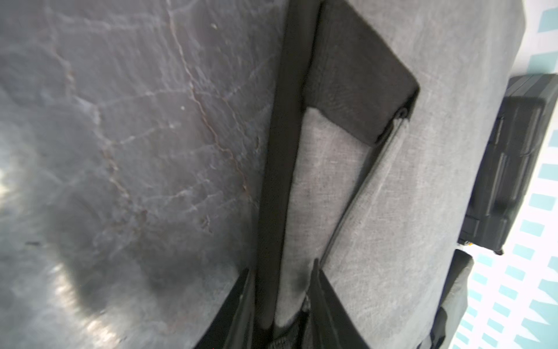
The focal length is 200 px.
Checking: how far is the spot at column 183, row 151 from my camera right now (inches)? Estimated at 3.0 inches.
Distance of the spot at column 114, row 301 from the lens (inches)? Looks like 2.9 inches.
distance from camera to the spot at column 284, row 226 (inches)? That's 3.5 inches.
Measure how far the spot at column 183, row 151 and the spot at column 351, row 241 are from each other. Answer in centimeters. They're about 9.5 centimeters apart.
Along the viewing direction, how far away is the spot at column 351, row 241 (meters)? The depth is 0.108 meters.
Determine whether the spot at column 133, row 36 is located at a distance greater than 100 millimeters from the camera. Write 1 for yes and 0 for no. 0
